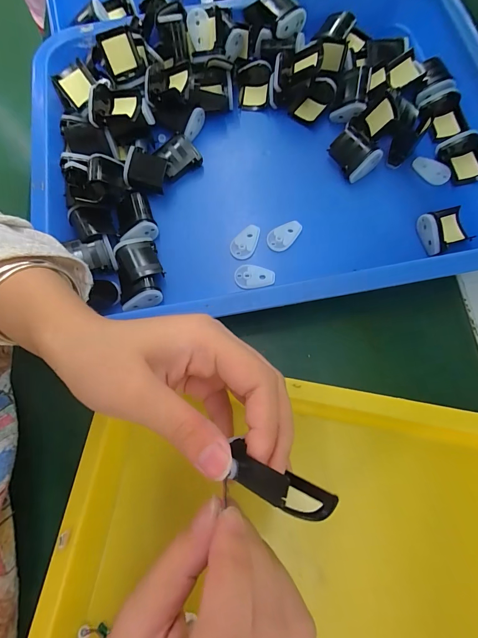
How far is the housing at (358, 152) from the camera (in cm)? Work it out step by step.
Opposite edges: (335, 138), (370, 172)
True span ~ 4.6 cm
Span in pixels = sqrt((370 - 335)**2 + (172 - 138)**2) = 49 px
Focal length ~ 320 px
Distance from the camera = focal length * true span / span in pixels = 320 * 4.6 / 49 = 30.0 cm
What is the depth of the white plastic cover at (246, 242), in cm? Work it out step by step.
Opposite edges: (253, 225), (236, 259)
True span ~ 3.6 cm
Span in pixels = sqrt((253 - 236)**2 + (259 - 225)**2) = 38 px
Distance from the camera = focal length * true span / span in pixels = 320 * 3.6 / 38 = 30.3 cm
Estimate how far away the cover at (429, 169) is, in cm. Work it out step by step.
Opposite edges: (413, 160), (449, 180)
True span ~ 3.9 cm
Span in pixels = sqrt((449 - 413)**2 + (180 - 160)**2) = 41 px
Distance from the camera = focal length * true span / span in pixels = 320 * 3.9 / 41 = 30.4 cm
